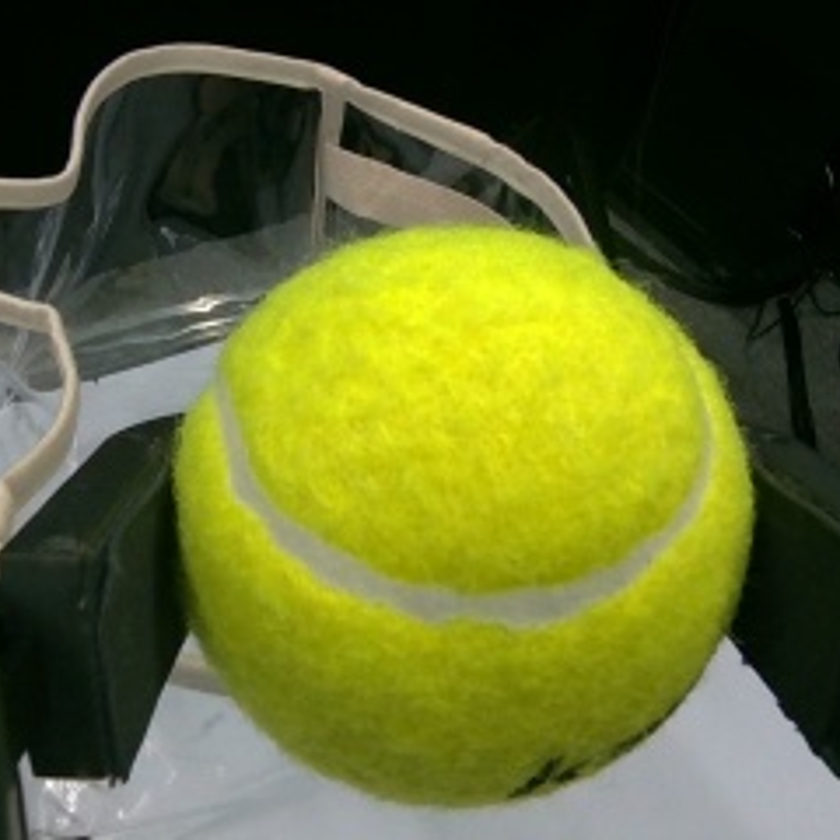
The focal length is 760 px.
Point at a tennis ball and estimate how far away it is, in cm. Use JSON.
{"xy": [467, 491], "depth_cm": 6.6}
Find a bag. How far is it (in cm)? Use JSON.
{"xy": [50, 281], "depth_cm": 31.6}
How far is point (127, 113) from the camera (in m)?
0.314
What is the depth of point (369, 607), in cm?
6.7
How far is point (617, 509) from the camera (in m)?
0.068
